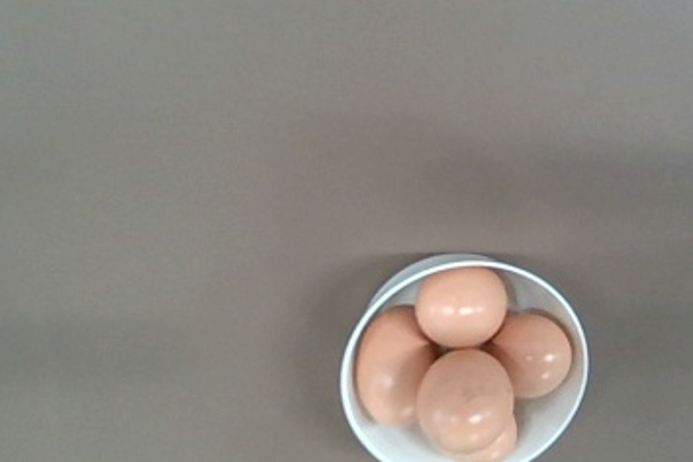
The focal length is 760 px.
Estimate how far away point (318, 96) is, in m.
0.35
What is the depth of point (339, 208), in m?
0.37
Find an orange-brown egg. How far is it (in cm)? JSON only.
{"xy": [529, 343], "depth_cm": 35.7}
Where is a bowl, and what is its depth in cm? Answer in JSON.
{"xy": [398, 449], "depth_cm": 37.1}
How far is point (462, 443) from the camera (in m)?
0.32
